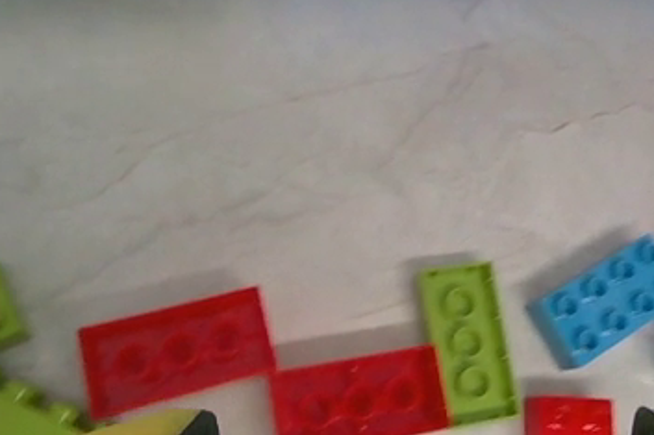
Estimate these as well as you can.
Sweeping across the image from its left edge, which of the blue brick at pixel x=627, y=291 or the long lime brick at pixel x=458, y=297 would the gripper draw level with first? the long lime brick
In which direction, leftward or rightward from the camera, would a sideways sweep of the blue brick at pixel x=627, y=291 bring it into contact with the long lime brick at pixel x=458, y=297? leftward
